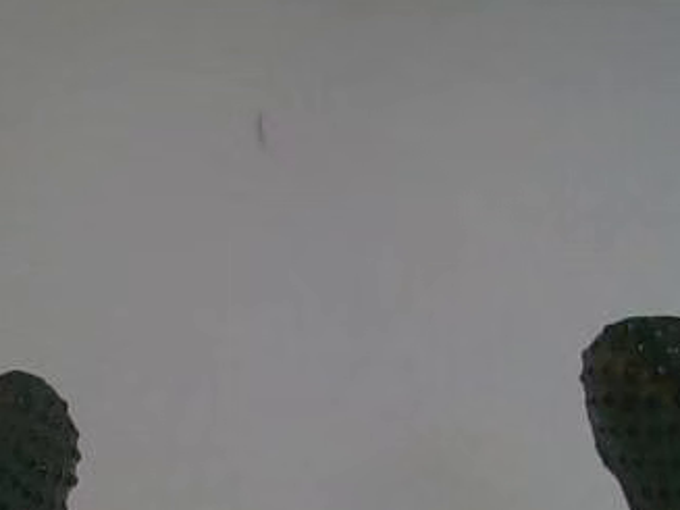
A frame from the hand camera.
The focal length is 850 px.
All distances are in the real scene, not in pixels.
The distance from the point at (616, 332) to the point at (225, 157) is 22.4 cm.
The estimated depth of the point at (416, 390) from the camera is 19.7 cm.
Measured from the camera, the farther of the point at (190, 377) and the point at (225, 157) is the point at (225, 157).
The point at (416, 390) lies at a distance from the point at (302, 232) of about 8.0 cm.
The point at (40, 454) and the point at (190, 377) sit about 12.0 cm from each other.
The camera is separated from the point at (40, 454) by 8.6 cm.
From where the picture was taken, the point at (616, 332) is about 10.2 cm away.
